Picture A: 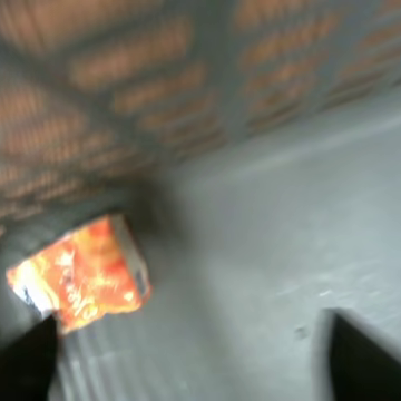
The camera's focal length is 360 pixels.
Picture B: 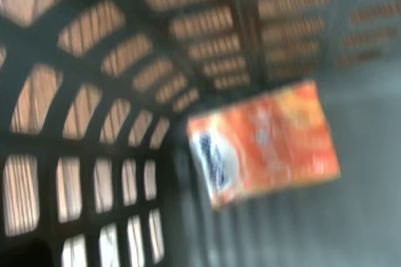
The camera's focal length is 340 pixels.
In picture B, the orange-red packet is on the right.
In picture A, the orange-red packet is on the left.
